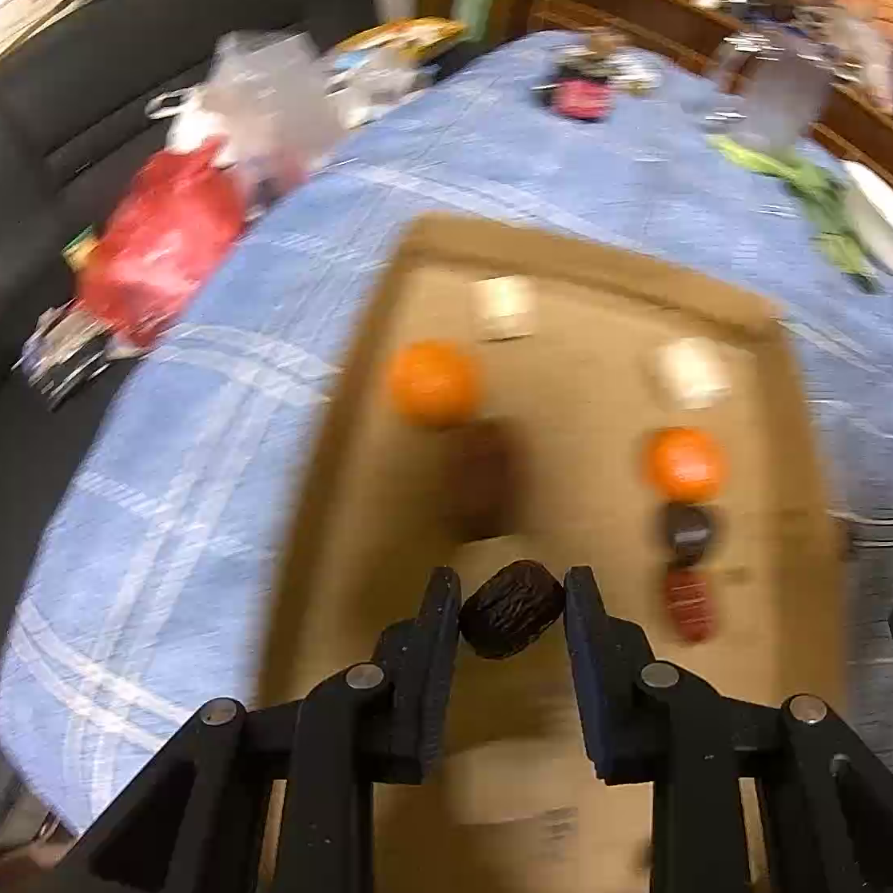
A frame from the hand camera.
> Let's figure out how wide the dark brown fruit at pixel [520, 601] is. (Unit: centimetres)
Just about 1.9 cm.
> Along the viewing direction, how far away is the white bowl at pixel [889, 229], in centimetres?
32.5 cm from the camera.
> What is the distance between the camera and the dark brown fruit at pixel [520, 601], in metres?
The depth is 0.116 m.
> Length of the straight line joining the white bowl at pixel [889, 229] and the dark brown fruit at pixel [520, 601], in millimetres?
~479 mm
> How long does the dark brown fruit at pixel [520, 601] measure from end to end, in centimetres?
Probably 2.7 cm.
